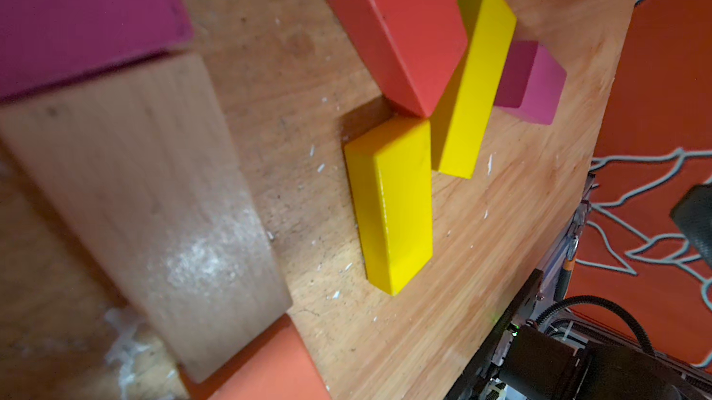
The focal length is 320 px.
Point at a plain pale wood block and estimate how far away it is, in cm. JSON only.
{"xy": [121, 145], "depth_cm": 5.1}
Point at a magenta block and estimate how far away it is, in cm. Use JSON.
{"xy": [532, 81], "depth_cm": 15.6}
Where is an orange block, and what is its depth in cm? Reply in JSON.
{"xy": [266, 399], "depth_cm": 9.4}
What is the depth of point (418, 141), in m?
0.106
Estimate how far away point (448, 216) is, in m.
0.171
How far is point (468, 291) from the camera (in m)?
0.233
